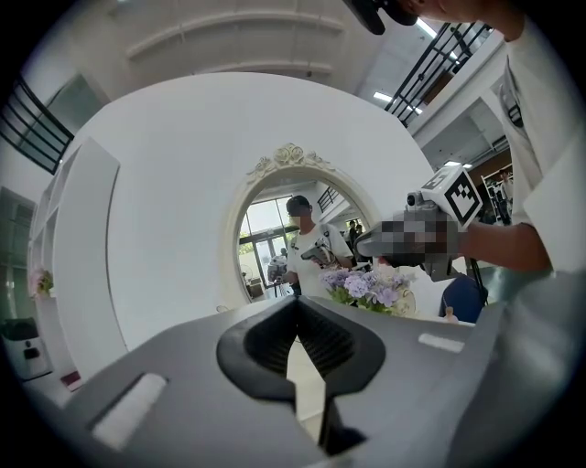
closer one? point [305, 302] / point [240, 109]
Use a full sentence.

Between point [305, 302] and point [240, 109], the one that comes first in depth is point [305, 302].

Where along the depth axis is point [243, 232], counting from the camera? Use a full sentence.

Measured from the camera, point [243, 232] is 15.5 inches away.

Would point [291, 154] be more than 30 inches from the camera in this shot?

No.

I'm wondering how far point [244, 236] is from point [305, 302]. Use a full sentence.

The actual distance between point [305, 302] and point [244, 236] is close to 13.3 inches.

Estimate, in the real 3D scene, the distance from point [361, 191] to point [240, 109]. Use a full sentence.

The Euclidean distance from point [361, 191] to point [240, 109] measures 24.4 inches.

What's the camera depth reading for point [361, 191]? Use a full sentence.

Point [361, 191] appears at a camera distance of 17.9 inches.

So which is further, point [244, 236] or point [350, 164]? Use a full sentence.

Between point [244, 236] and point [350, 164], the greater distance from the camera belongs to point [350, 164].

